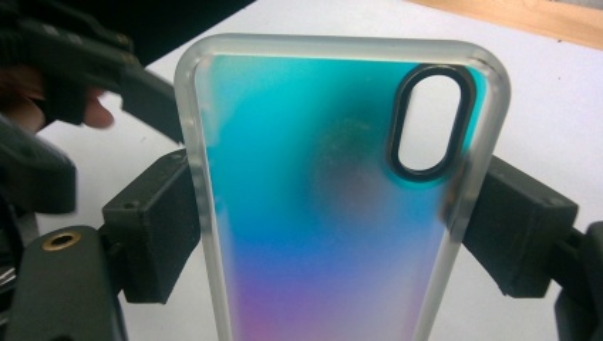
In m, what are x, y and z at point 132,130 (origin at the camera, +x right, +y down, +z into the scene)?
(-0.200, -0.048, 0.366)

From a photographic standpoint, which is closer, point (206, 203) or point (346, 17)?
point (206, 203)

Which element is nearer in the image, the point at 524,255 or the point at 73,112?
the point at 524,255

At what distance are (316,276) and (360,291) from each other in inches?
0.53

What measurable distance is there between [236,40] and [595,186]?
0.260 metres

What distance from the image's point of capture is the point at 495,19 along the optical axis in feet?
1.222

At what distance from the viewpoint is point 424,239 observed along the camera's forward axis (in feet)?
0.251

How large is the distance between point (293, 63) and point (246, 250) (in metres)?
0.049

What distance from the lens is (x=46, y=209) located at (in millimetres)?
99

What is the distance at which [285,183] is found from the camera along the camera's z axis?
0.073 meters

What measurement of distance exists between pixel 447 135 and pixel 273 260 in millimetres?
228

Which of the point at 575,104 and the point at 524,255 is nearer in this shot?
the point at 524,255

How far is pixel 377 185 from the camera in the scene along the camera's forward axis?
7.1cm

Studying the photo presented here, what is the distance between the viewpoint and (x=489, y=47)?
316 mm

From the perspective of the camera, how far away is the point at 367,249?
0.079 meters

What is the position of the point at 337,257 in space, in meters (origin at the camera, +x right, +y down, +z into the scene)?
(0.010, 0.023, 0.081)

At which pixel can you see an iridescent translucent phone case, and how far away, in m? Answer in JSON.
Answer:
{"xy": [334, 192], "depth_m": 0.072}

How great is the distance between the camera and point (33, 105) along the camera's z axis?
16.0 cm
